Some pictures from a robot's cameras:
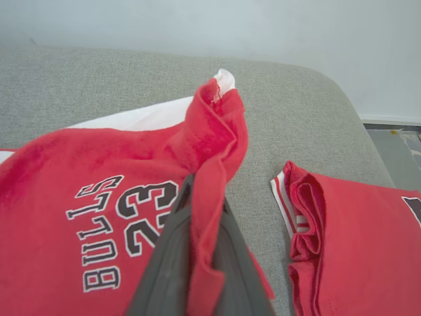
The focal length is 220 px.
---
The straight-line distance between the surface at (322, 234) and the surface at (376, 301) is 2.8 inches.
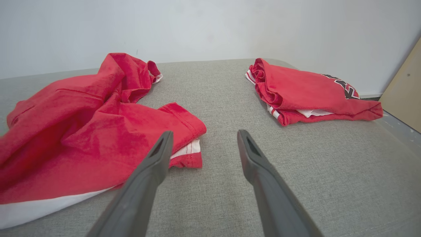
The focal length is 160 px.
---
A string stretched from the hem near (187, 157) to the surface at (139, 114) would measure 3.9 inches.
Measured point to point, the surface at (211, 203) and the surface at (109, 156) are 4.9 inches apart.
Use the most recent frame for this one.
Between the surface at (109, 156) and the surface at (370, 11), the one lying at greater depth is the surface at (370, 11).
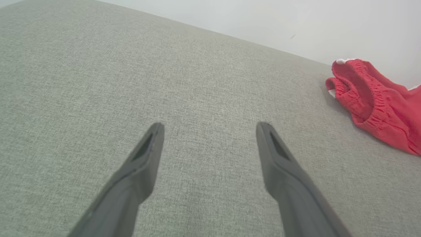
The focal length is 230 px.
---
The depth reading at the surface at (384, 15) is 24.3 inches.
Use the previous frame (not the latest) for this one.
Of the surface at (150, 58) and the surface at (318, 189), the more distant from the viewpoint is the surface at (150, 58).
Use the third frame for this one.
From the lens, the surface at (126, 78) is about 10.1 inches away.
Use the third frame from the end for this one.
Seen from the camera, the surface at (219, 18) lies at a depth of 16.0 inches.
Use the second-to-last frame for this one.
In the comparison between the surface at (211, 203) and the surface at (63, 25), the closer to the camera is the surface at (211, 203).
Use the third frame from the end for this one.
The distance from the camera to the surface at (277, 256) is 7.2 inches.
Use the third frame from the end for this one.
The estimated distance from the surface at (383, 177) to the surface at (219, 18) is 14.7 inches.
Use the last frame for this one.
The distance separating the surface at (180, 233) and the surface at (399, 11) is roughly 31.0 inches.
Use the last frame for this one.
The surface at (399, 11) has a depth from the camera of 24.0 inches.
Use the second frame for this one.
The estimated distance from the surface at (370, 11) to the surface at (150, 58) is 35.8 inches.
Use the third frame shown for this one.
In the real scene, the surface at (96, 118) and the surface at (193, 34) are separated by 10.1 inches, point to point.
